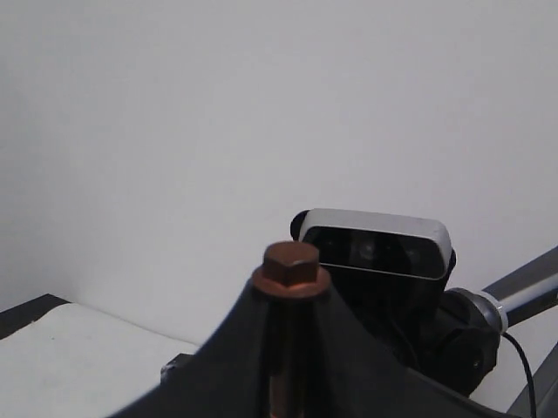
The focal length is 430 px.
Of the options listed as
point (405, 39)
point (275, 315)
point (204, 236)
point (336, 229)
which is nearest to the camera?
point (275, 315)

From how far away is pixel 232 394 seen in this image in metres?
0.066

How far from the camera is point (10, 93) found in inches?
29.37

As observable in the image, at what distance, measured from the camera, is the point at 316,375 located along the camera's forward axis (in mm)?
93

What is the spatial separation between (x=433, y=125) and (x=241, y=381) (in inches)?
22.44

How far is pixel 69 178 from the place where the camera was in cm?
75.7

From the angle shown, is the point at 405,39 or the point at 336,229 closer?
the point at 336,229

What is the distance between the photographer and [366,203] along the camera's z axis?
0.632 metres

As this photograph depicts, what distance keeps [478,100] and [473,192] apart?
4.82 inches

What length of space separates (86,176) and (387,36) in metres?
0.537

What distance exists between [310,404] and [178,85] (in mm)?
624

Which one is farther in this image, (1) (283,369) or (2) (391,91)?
(2) (391,91)

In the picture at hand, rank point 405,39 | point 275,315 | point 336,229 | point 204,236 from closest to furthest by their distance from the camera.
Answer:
1. point 275,315
2. point 336,229
3. point 405,39
4. point 204,236

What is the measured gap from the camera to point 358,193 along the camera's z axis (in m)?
0.631

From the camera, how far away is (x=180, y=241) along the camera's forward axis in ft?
2.393

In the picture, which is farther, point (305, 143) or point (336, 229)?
point (305, 143)

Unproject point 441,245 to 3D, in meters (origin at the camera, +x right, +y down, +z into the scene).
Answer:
(0.081, 0.027, 0.216)

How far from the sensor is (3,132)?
2.522 feet

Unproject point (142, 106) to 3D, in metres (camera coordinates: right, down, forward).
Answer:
(-0.219, -0.134, 0.689)

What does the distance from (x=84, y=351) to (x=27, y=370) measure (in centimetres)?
9.2

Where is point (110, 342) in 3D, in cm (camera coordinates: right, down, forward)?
(-28.6, 25.7, 73.3)

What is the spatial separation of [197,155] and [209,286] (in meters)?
0.227

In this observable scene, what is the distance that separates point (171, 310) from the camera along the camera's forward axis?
0.767 meters
